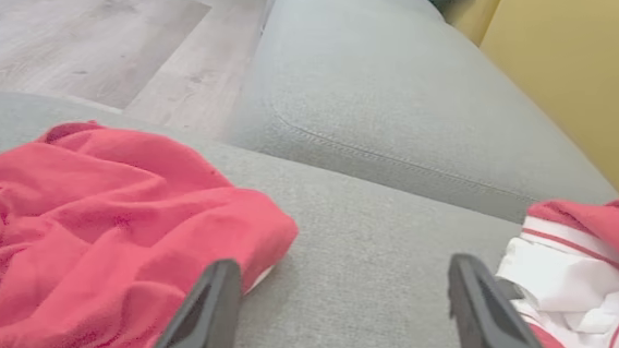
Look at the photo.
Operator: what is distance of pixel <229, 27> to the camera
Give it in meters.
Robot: approximately 2.149 m
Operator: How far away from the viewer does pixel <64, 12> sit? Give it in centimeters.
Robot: approximately 172.0 cm
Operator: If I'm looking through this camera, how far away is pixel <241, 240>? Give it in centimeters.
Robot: approximately 24.7 cm
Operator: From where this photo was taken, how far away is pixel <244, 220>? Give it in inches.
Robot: approximately 10.2 in
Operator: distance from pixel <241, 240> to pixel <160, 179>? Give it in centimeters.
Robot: approximately 8.7 cm
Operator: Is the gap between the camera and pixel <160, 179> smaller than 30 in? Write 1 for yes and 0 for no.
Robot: 1
